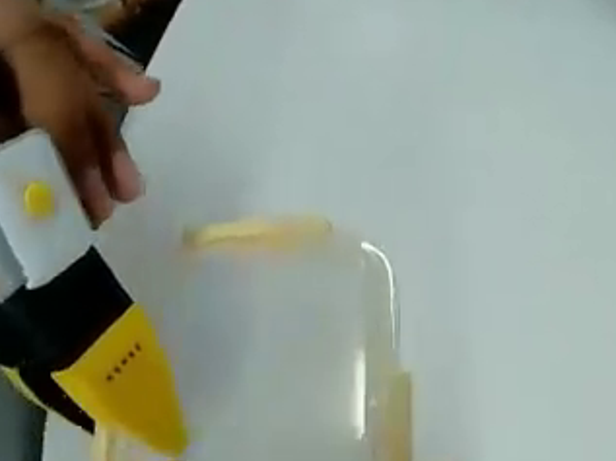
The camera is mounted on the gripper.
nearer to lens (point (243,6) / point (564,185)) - point (564,185)
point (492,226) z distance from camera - 0.225 m
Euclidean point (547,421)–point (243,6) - 0.465 m
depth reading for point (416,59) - 0.312 m
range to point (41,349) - 0.080 m
